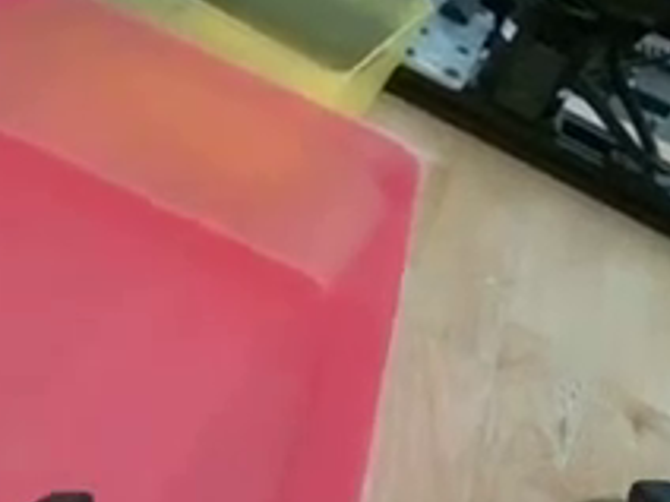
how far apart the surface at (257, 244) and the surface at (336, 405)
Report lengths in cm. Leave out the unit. 13.0
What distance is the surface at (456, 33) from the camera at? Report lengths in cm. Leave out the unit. 70.6
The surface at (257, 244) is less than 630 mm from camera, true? yes
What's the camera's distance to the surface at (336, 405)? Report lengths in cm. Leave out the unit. 31.4
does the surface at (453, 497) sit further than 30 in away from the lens no
